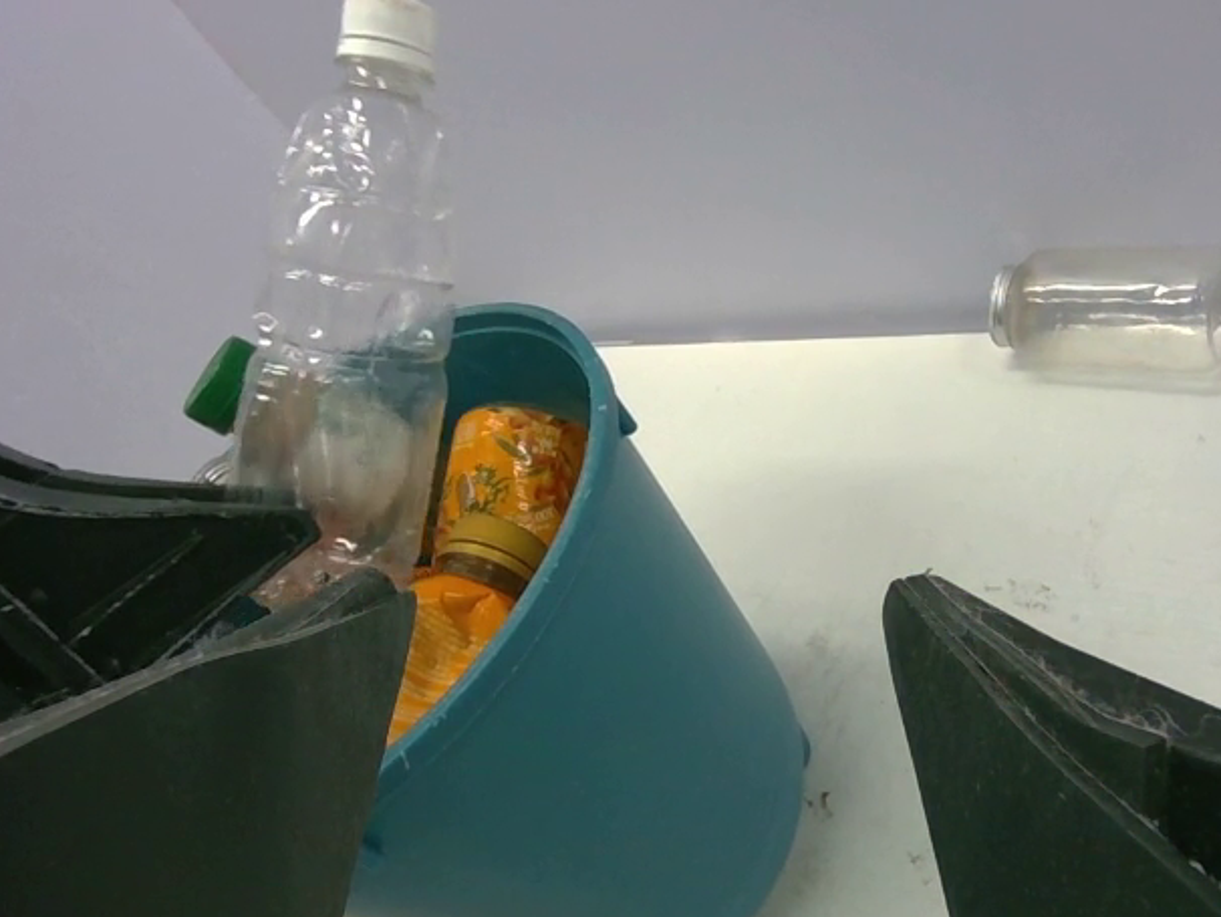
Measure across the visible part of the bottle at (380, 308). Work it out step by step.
Actual size ~ 6.2 cm
Opposite edges: (261, 290), (451, 319)
Size in pixels = sqrt((451 - 261)**2 + (319 - 290)**2) = 192 px
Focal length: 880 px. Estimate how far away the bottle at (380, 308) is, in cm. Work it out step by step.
Depth = focal length * actual size / size in pixels = 880 * 6.2 / 192 = 28.4 cm
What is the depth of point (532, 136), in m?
0.664
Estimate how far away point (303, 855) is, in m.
0.107
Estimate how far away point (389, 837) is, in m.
0.246
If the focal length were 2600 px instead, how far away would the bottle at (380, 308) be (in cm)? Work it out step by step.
Depth = focal length * actual size / size in pixels = 2600 * 6.2 / 192 = 84.0 cm
